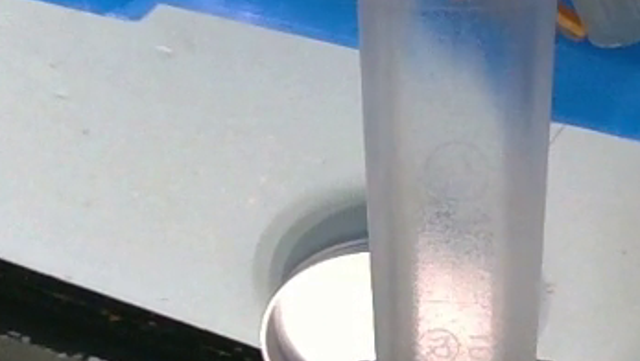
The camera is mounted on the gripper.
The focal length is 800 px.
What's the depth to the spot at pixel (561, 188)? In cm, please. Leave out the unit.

21.8

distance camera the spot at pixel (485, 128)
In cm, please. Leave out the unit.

9.9

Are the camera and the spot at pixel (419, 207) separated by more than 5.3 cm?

Yes.

